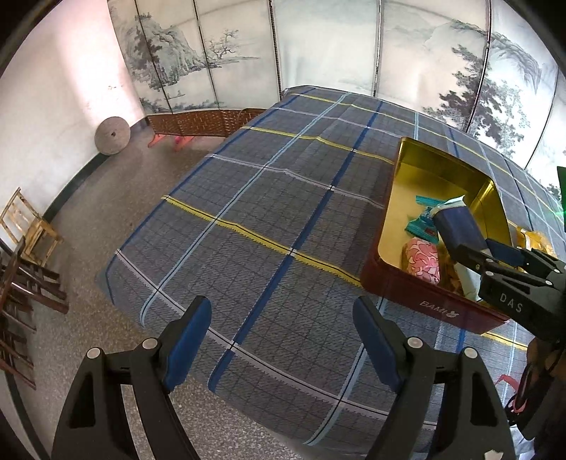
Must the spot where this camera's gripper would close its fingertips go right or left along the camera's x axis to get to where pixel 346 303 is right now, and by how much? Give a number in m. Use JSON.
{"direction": "right", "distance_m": 0.059}

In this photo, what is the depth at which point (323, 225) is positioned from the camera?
24.0 cm

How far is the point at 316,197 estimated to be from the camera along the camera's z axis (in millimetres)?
266

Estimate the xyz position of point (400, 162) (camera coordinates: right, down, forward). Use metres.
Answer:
(0.187, -0.124, 0.292)

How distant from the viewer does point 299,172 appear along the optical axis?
0.966ft

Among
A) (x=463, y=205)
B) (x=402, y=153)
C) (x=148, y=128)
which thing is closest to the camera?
(x=463, y=205)

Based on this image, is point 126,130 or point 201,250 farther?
point 126,130

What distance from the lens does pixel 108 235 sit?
45.11 inches

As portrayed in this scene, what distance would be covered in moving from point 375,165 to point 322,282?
8.31 inches

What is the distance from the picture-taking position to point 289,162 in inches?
12.17

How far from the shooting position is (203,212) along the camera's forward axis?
265 millimetres

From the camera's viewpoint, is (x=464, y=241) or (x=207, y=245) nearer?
(x=464, y=241)

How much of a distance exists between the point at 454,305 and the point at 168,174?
1718mm

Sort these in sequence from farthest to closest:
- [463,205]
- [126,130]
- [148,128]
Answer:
[148,128] → [126,130] → [463,205]

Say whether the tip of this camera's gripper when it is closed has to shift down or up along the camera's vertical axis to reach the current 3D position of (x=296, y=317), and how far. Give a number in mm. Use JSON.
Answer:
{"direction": "down", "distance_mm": 33}

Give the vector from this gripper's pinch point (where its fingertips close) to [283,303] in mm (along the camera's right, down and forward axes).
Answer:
(2, 22, 62)

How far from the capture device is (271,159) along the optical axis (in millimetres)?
319

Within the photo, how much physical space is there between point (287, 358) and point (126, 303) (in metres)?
0.189

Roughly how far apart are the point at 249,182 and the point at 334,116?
0.266 meters

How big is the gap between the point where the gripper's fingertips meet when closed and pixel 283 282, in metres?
0.074

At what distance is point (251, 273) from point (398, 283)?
0.448 feet

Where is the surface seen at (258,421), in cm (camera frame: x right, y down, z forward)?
(-1.9, 14.8, 13.2)

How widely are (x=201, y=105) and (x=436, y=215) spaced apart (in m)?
1.616

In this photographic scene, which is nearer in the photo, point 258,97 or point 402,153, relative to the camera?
point 402,153

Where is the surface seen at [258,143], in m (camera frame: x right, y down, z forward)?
(-0.042, -0.169, 0.352)

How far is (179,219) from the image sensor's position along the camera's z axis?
0.262 metres

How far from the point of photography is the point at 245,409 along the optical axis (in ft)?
0.455
